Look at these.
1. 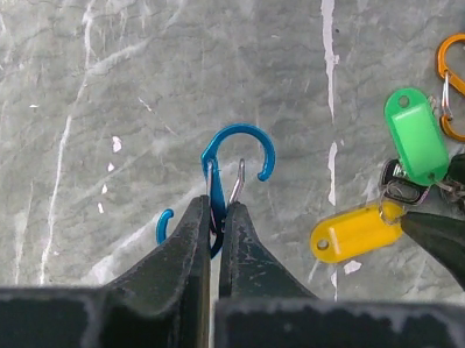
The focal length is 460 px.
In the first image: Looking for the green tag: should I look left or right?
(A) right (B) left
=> A
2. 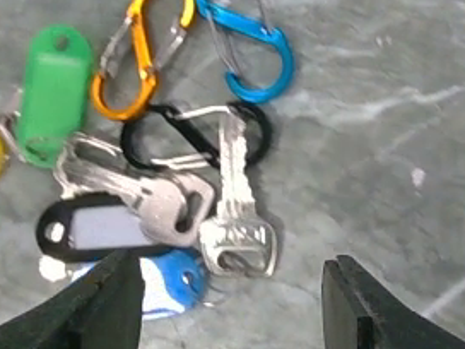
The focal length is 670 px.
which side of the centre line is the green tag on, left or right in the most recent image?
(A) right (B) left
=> B
